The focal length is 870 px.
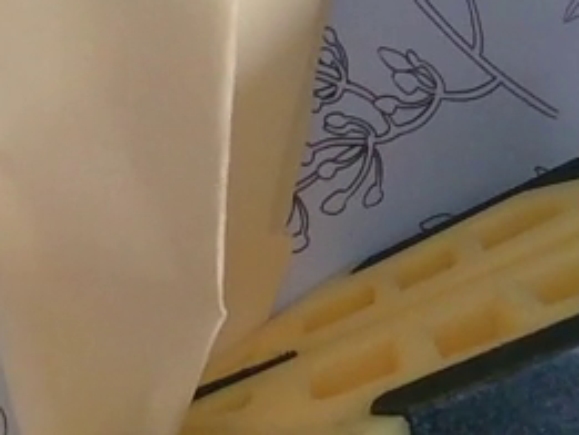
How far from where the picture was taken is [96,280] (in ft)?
0.318

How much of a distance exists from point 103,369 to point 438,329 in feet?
0.121

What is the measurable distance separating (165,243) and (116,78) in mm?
20

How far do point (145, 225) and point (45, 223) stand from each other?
0.037 feet

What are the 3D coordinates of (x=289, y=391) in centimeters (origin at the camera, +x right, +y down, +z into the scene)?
(0.0, 1.8, 9.4)

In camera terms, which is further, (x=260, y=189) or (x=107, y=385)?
(x=260, y=189)

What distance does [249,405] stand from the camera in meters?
0.095

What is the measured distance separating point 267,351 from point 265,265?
0.048 feet

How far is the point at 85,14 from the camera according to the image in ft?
0.301

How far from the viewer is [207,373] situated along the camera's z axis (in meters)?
0.110

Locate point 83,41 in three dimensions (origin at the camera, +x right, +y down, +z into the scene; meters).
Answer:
(-0.023, -0.019, 0.092)

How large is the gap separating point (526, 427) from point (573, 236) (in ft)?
0.093

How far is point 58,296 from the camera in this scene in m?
0.096

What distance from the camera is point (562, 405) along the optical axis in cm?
7.8

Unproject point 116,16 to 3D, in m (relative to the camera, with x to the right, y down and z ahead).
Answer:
(-0.019, -0.022, 0.093)

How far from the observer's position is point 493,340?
0.086m

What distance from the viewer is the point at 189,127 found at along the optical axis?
0.099 m

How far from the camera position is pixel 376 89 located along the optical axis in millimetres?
127

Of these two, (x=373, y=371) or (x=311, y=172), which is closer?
(x=373, y=371)
